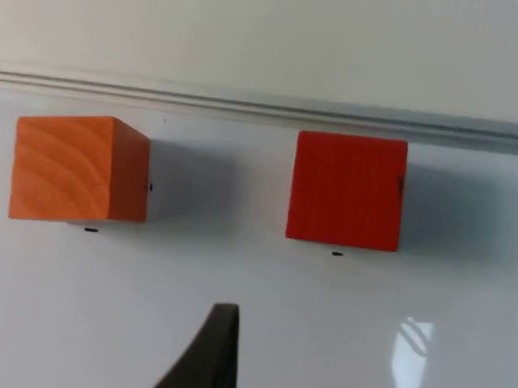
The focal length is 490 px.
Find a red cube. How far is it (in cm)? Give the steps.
Pixel: (348, 190)
Endpoints: (291, 184), (402, 197)
Apparent span = √((402 - 291)² + (197 - 184)²) = 112 px
Physical span ≈ 4.5 cm
Distance = focal length × physical span / apparent span = 490 × 4.5 / 112 = 19.7 cm
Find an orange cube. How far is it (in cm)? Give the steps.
Pixel: (77, 169)
Endpoints: (78, 219), (80, 116)
Apparent span = √((80 - 78)² + (219 - 116)²) = 103 px
Physical span ≈ 4.6 cm
Distance = focal length × physical span / apparent span = 490 × 4.6 / 103 = 21.9 cm
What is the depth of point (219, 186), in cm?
26.5
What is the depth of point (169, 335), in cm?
26.3
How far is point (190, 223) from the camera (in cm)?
26.6
